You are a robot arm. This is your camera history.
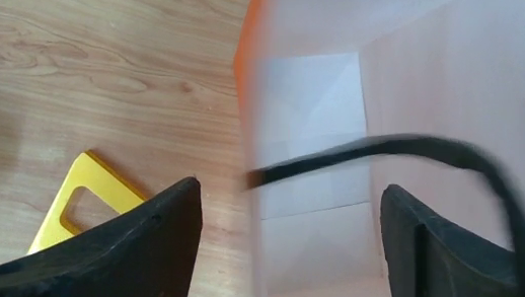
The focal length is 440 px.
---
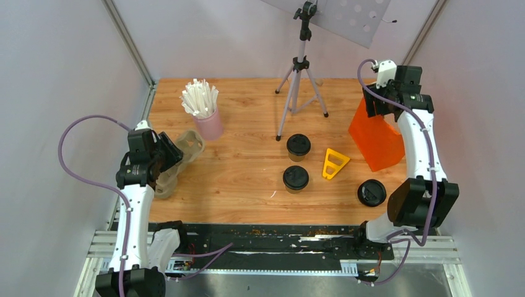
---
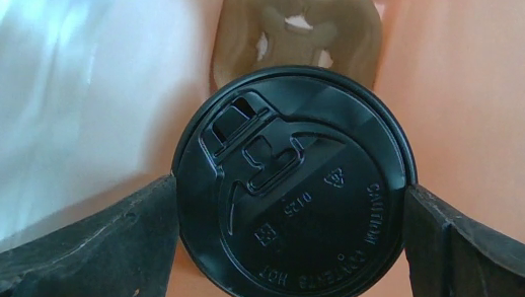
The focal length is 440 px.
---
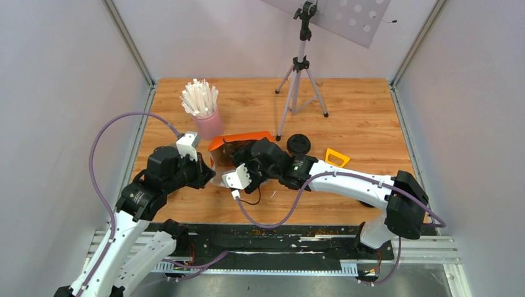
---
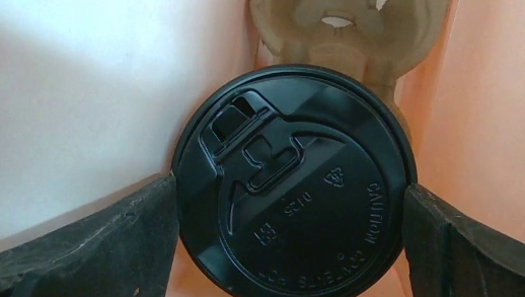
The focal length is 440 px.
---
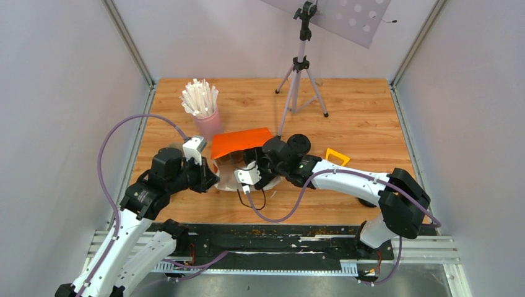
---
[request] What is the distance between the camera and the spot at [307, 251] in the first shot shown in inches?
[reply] I'd estimate 15.5in.
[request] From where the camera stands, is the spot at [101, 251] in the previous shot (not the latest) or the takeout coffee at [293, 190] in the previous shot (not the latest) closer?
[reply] Going with the spot at [101, 251] in the previous shot (not the latest).
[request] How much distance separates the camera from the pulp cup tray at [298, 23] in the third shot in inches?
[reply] Its depth is about 10.1in.
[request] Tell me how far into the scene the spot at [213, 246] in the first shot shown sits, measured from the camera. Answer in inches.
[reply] 15.1in from the camera.
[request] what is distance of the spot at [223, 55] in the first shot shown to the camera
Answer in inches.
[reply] Close to 14.6in.
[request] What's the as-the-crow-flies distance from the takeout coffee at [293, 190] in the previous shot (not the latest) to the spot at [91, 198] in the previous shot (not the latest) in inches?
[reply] They're about 2.4in apart.
